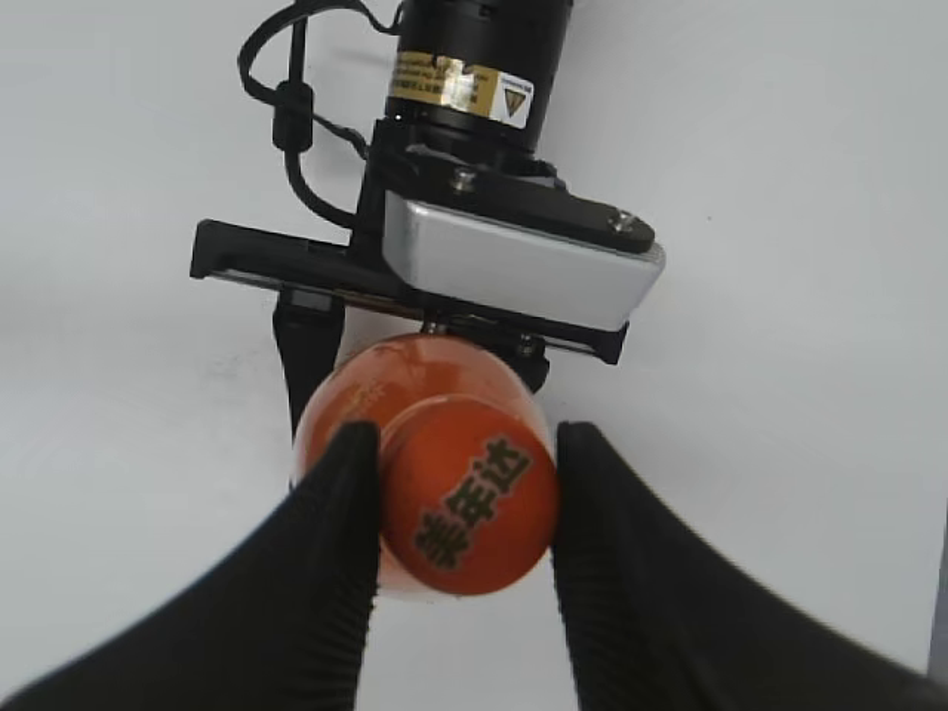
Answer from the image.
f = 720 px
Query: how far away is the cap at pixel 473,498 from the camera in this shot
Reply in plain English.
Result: Roughly 10.8cm.
